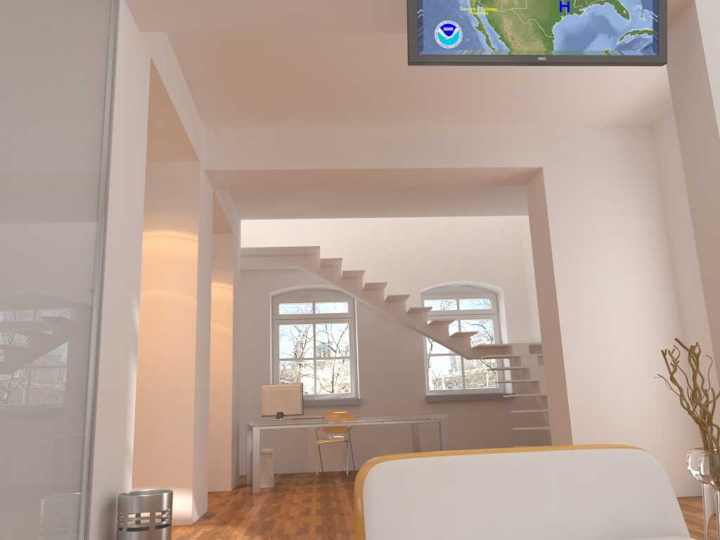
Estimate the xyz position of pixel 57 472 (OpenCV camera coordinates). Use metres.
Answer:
(-1.17, 0.78, 2.41)

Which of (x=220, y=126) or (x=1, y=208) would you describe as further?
(x=220, y=126)

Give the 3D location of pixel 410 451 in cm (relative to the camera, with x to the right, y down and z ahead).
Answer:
(74, 263, 904)

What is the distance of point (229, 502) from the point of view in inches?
236

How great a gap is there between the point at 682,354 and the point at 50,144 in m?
5.29

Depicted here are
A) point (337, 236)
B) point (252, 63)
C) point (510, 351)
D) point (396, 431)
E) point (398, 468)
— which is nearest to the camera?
point (398, 468)

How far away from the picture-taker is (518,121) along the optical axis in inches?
229

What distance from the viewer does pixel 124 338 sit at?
322cm

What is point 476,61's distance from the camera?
3249mm

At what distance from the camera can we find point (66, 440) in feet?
8.22

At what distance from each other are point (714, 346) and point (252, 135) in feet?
13.5

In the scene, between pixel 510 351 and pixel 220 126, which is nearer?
pixel 220 126

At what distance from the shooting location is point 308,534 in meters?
4.23

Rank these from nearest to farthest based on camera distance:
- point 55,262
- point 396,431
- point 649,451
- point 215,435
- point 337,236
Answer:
point 55,262 < point 649,451 < point 215,435 < point 396,431 < point 337,236

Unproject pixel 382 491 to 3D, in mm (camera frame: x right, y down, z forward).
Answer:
(62, 598, 1680)

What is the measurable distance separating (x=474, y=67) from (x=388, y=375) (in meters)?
5.43

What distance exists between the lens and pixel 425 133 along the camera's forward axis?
19.3 ft

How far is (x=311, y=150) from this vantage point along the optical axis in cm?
578

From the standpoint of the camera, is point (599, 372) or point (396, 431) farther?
point (396, 431)

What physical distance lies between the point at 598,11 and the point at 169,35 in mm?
2794

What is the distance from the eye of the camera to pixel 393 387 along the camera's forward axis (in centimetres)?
924

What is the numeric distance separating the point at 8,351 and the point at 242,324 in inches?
288

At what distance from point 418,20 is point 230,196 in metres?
4.57
